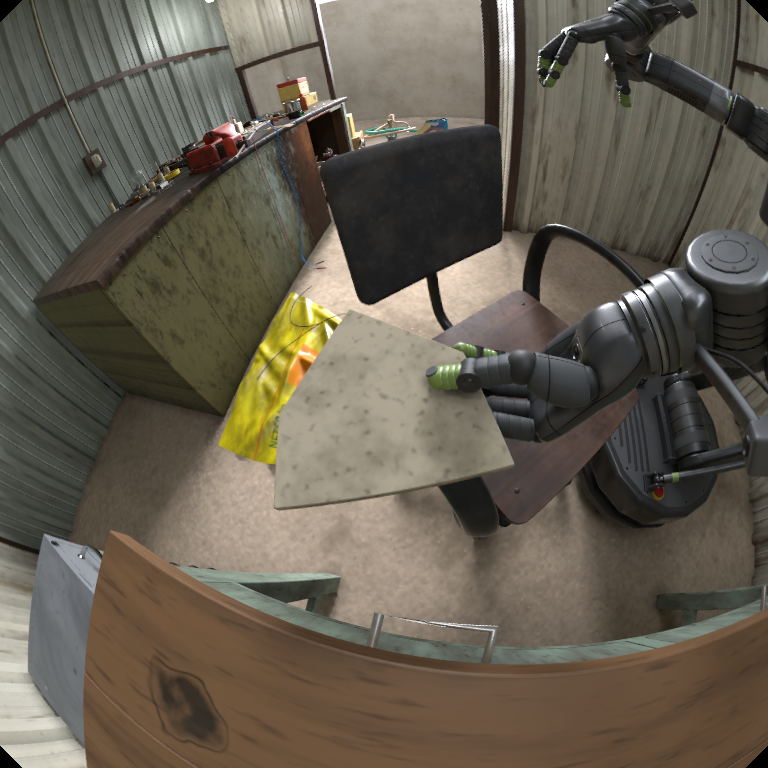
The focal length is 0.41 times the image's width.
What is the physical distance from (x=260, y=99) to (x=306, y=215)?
338.3 cm

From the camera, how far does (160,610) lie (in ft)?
0.573

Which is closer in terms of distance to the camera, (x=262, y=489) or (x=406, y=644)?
(x=406, y=644)

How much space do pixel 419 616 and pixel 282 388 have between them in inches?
36.83

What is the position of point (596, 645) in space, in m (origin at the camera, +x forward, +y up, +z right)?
(0.223, -0.309, 0.251)

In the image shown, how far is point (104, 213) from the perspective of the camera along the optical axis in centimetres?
99.3

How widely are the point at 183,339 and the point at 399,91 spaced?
185.08 inches

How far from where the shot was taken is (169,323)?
2.770 ft

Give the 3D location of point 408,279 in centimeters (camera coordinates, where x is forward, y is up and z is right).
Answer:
(60.8, 20.8, 4.9)

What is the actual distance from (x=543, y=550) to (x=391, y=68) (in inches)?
209.82

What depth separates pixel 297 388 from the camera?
0.228m

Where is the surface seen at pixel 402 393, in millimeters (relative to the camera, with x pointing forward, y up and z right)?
(216, -6, 13)

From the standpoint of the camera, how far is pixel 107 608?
16.9 cm

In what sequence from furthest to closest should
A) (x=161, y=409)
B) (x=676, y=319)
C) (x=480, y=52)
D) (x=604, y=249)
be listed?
(x=480, y=52) → (x=161, y=409) → (x=604, y=249) → (x=676, y=319)

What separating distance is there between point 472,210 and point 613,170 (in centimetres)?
140.9

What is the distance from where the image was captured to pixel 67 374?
97.9 cm

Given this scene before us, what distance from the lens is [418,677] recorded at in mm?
145

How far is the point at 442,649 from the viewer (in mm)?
244

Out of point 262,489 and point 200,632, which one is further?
point 262,489

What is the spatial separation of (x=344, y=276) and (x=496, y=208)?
1.070m

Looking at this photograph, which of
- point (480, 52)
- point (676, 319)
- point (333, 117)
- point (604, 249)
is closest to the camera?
point (676, 319)

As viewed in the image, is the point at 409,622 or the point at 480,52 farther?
the point at 480,52

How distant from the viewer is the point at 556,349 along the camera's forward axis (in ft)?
0.704
